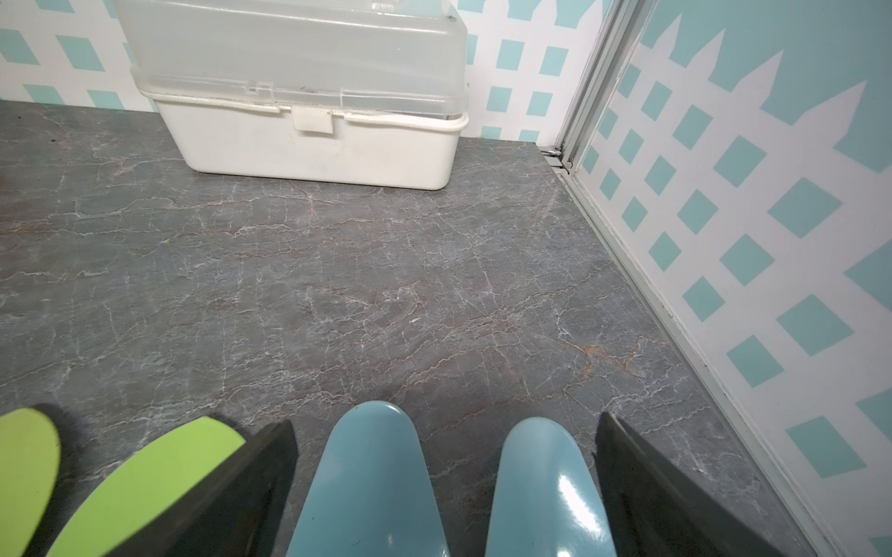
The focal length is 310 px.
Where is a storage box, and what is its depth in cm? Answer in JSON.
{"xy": [308, 89], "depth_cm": 25.2}
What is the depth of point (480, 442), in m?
0.179
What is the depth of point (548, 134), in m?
0.477
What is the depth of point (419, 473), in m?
0.149
